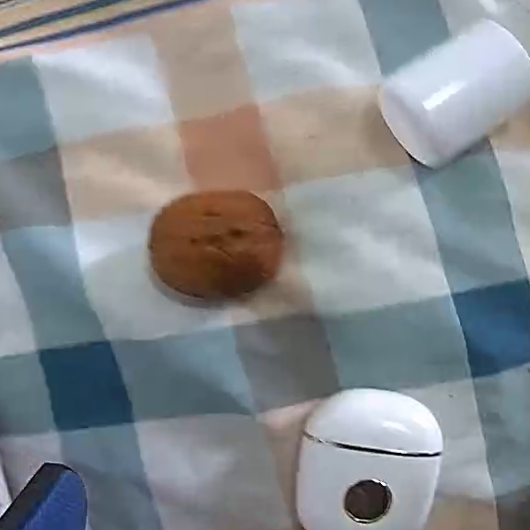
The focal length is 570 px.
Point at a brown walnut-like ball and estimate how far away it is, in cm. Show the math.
Location: (215, 244)
Opposite edges: (147, 247), (286, 247)
Size in the image = 286 - 147 = 139 px
Real size: about 4.2 cm
Distance = focal length * real size / size in the image = 570 * 4.2 / 139 = 17.2 cm
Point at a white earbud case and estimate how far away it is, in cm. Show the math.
Location: (368, 471)
Opposite edges: (297, 460), (438, 482)
Size in the image = sqrt((438 - 297)^2 + (482 - 460)^2) = 143 px
Real size: about 4.6 cm
Distance = focal length * real size / size in the image = 570 * 4.6 / 143 = 18.3 cm
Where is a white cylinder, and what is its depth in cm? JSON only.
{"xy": [459, 102], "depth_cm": 15.5}
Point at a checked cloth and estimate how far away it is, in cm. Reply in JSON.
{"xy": [493, 275], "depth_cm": 18.1}
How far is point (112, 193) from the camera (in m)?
0.179
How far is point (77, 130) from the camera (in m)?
0.178
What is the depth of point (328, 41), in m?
0.175
